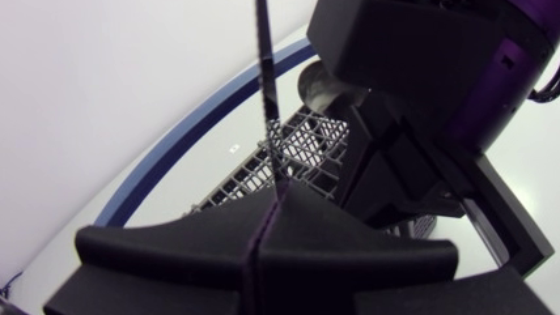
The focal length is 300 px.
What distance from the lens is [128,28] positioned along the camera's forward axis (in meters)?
0.575

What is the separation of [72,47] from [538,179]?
2.742 feet

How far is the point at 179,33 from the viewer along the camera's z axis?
65.4 cm

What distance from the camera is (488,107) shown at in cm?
9.1

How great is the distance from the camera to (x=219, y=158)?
0.527 metres

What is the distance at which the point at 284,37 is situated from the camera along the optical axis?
0.835 meters

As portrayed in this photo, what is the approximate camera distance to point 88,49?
1.752 feet

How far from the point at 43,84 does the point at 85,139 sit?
0.166m

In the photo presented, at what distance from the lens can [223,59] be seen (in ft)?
2.448

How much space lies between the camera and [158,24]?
2.015 ft

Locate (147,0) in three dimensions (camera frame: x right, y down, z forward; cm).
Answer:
(-32.1, -35.4, 57.6)

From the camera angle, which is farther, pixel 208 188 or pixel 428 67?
pixel 208 188

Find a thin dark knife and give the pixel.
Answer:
(263, 28)

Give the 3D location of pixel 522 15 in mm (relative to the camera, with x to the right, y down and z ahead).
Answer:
(88, -47, 71)

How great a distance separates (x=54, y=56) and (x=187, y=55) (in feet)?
1.113

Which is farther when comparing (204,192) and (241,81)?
(204,192)

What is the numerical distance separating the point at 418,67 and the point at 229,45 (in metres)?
0.737

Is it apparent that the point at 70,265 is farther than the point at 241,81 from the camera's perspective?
Yes
